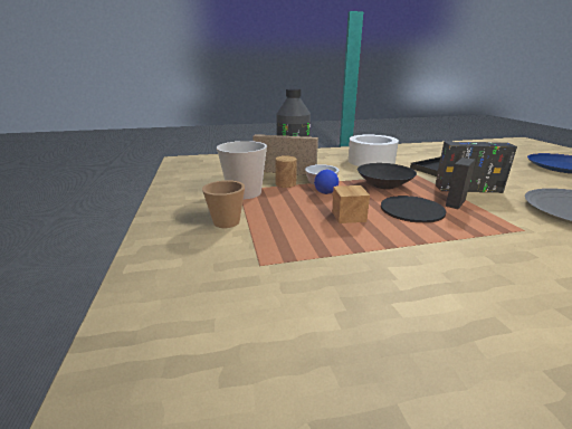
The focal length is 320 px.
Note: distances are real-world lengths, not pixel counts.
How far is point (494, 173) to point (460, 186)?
Around 10.8 centimetres.
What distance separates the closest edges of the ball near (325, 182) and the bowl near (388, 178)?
Around 4.4 centimetres.
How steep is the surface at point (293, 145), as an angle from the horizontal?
Around 90 degrees.
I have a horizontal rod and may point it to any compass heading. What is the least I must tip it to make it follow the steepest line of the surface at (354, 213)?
Around 90 degrees.
